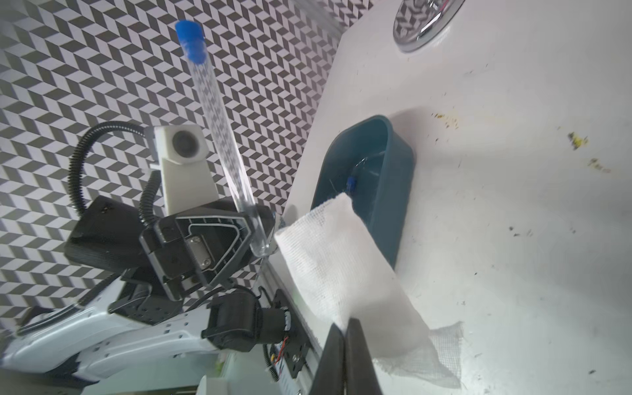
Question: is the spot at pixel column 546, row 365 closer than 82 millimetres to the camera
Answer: No.

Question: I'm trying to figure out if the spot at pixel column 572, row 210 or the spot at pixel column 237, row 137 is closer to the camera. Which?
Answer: The spot at pixel column 572, row 210.

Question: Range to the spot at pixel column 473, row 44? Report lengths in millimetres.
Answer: 277 millimetres.

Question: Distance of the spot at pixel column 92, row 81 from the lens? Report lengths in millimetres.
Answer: 464 millimetres.

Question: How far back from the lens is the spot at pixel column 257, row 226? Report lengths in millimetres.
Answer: 170 millimetres.

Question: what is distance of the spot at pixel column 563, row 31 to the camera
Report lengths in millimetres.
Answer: 200 millimetres.

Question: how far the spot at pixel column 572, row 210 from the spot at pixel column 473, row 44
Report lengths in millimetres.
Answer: 223 millimetres.

